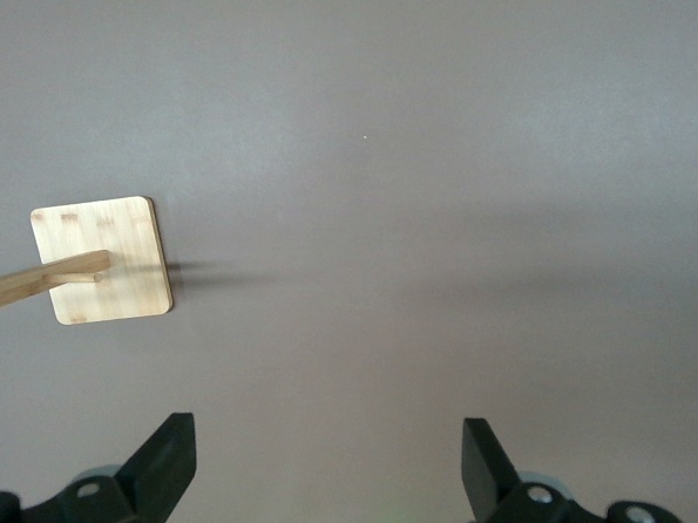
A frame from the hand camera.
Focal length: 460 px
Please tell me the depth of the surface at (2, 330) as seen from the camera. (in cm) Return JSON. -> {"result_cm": 64.4}
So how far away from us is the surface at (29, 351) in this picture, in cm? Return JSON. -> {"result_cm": 64.9}
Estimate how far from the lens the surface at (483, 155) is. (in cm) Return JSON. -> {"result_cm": 58.4}
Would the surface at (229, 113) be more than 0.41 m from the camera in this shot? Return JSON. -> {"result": true}
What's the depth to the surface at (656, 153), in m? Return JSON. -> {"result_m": 0.577}
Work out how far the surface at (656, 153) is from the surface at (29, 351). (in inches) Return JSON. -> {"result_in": 35.3}
